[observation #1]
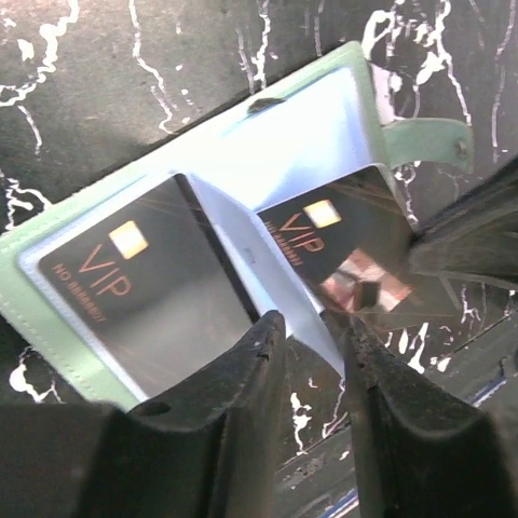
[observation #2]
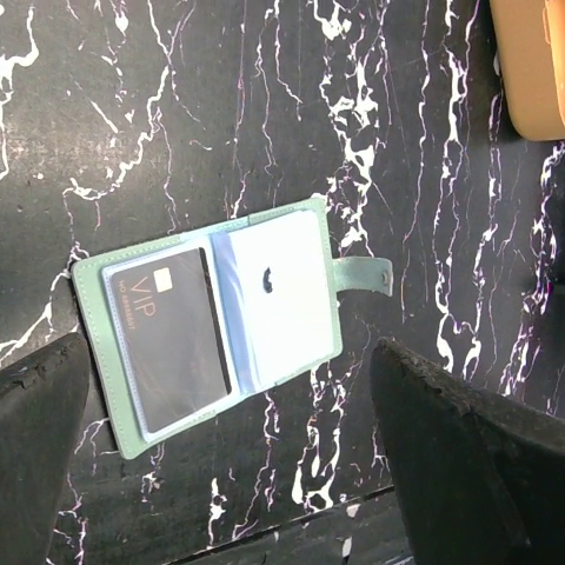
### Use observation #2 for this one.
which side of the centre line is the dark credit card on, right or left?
left

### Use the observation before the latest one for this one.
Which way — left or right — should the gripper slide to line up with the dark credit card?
left

